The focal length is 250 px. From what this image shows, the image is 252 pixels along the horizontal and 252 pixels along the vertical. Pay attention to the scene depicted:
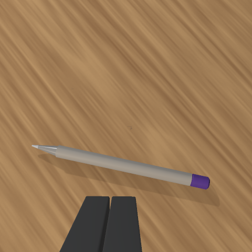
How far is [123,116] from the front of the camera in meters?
0.173

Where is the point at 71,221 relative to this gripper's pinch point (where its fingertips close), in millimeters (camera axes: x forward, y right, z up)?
(65, -28, -24)

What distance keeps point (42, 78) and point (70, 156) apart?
2.37 inches

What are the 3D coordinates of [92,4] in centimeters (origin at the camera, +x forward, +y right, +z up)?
(19.1, -2.5, 9.0)

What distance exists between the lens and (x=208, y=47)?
0.180 m

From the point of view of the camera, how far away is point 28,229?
0.162 metres

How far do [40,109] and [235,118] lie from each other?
13.3 cm

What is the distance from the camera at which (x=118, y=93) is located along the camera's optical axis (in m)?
0.177

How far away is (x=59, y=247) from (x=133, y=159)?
0.231ft

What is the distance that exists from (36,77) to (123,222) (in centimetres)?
13.6

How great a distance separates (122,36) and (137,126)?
0.067m

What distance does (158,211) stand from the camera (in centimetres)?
16.1

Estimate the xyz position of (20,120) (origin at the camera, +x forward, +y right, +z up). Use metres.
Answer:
(0.176, -0.072, 0.004)

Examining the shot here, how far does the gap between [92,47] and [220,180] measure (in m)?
0.127

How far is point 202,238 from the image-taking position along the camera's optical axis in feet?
0.513

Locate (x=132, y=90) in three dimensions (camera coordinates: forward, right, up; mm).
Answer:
(177, 4, 25)

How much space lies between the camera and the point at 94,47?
0.184m

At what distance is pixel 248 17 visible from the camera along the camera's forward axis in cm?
18.4

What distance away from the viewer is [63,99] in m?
0.177
